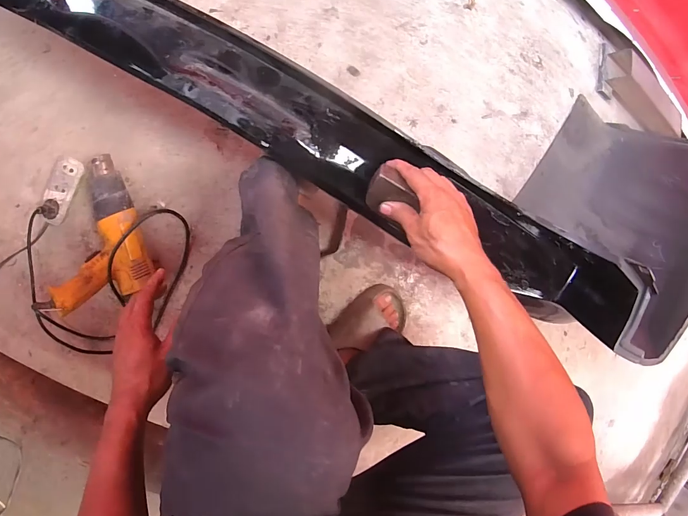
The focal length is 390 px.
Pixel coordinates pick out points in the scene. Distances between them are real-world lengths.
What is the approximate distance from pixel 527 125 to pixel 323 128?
23.33 inches

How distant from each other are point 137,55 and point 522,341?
1.740 ft

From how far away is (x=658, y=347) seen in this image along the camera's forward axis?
0.48 metres

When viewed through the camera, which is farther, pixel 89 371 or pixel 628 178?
pixel 628 178

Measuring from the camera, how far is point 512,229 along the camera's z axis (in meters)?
0.53

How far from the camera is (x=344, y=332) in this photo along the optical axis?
2.239ft

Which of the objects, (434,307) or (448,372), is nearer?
(448,372)

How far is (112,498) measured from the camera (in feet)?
0.88

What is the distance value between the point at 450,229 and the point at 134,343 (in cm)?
34.9

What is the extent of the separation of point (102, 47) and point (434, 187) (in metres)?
0.44

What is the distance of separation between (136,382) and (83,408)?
0.23 meters

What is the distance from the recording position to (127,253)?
0.54m

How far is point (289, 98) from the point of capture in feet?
1.40

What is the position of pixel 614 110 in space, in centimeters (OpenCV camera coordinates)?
(79.8, -46.1, 88.0)

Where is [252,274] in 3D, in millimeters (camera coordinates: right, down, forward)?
(-71, 13, 296)

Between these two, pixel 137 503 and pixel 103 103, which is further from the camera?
pixel 103 103

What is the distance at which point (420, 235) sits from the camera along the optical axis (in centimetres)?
40.9

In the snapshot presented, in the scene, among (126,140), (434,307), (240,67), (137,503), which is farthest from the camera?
(434,307)

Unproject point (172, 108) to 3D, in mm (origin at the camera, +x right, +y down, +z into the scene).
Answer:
(-284, -259, 572)

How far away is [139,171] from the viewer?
58.5cm

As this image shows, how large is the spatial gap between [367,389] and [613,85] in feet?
3.51

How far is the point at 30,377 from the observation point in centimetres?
40.5

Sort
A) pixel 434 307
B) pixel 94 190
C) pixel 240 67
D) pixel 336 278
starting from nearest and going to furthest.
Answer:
pixel 240 67, pixel 94 190, pixel 336 278, pixel 434 307
